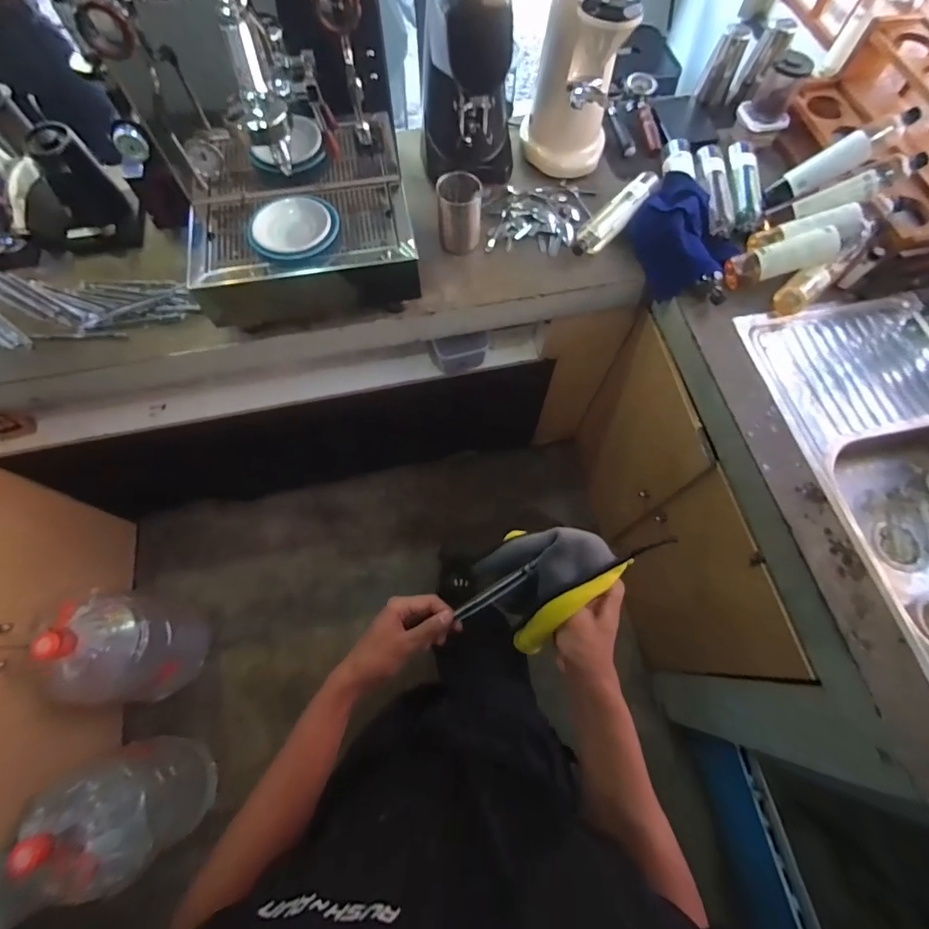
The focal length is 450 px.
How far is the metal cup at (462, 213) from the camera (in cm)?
97.4
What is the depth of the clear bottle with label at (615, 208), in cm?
102.8
